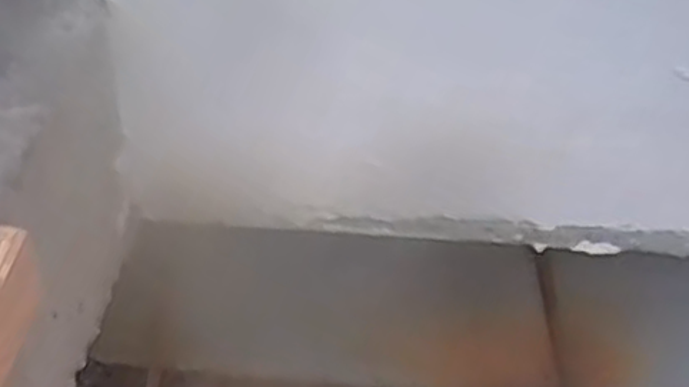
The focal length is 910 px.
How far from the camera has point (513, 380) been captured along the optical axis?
0.772 meters

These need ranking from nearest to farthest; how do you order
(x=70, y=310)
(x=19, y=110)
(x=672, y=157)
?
1. (x=19, y=110)
2. (x=70, y=310)
3. (x=672, y=157)

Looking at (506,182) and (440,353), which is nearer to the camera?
(506,182)

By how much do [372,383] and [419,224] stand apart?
306mm

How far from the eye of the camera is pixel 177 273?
2.456 ft

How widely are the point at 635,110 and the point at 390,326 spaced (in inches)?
13.46

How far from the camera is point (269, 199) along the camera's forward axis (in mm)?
504

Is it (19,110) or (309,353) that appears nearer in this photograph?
(19,110)

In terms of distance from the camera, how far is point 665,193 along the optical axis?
0.495 metres

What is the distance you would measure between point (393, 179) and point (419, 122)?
0.038 metres

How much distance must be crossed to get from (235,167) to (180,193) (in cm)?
3.5

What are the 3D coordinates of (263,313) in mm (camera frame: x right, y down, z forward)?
(-68, 100, 759)

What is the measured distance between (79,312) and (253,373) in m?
0.371

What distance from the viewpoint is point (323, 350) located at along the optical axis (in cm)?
77.0

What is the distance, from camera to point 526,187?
49.7cm

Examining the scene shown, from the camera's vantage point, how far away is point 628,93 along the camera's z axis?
455 mm

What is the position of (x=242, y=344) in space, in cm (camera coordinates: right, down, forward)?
(-8.7, 12.9, 77.3)

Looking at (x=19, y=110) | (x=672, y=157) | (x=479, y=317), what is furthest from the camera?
(x=479, y=317)

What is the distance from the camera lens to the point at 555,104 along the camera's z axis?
46.0 cm

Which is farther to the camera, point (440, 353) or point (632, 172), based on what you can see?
point (440, 353)

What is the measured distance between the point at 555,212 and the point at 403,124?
3.92 inches

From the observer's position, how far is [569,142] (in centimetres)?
47.9

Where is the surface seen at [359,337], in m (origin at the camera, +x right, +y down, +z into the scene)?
(0.012, 0.121, 0.760)
